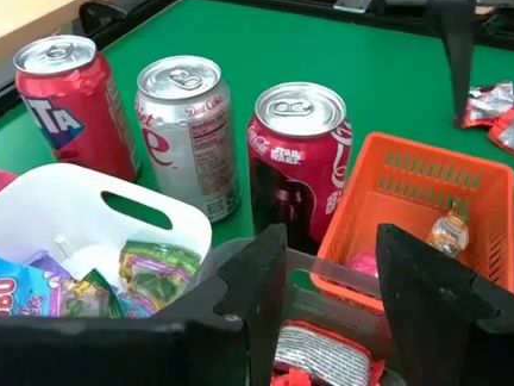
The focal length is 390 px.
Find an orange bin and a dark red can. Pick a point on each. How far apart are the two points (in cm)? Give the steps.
Orange bin: pixel (413, 176), depth ~ 32.5 cm
Dark red can: pixel (299, 128), depth ~ 21.7 cm
Difference in the image plane ~ 10.5 cm
Depth difference = 32.5 - 21.7 = 10.8 cm
Total distance = sqrt(difference in the image plane**2 + depth difference**2) = sqrt(10.5**2 + 10.8**2) = 15.1 cm
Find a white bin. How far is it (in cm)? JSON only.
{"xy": [50, 206], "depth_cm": 26.0}
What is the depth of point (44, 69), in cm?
26.0
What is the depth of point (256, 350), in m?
0.066
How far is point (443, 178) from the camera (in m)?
0.315
